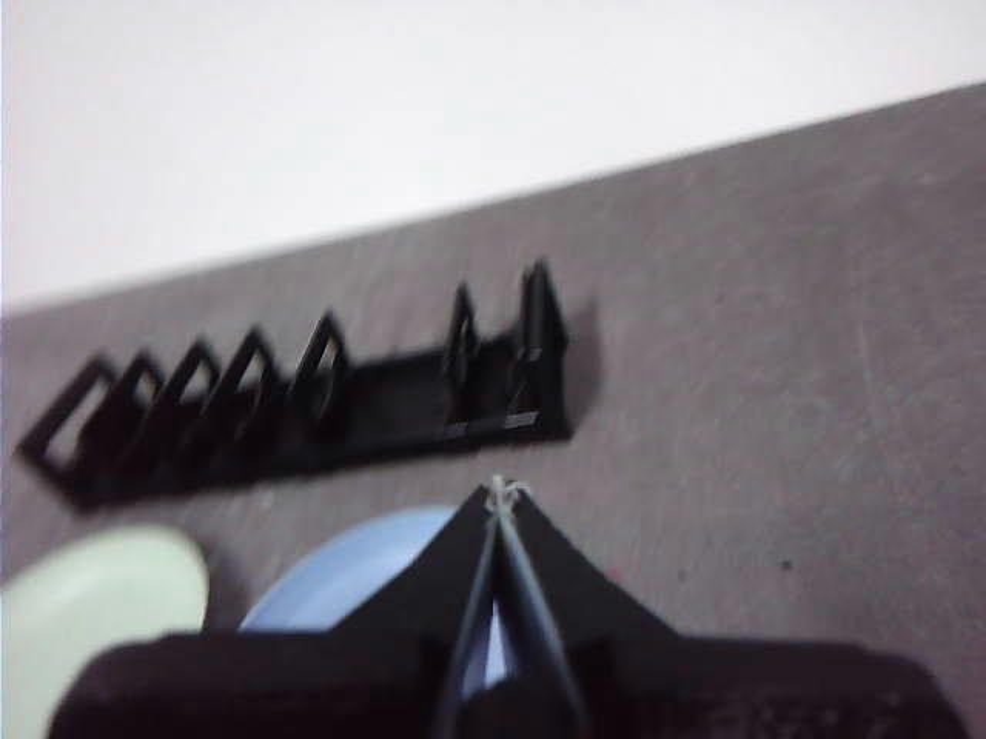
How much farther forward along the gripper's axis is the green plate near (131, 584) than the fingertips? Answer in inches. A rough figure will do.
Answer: around 11 inches
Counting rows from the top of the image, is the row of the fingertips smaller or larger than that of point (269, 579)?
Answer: smaller
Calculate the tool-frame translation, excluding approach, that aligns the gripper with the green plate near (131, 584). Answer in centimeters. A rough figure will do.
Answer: left: 25 centimeters, down: 24 centimeters
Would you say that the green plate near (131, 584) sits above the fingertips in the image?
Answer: no
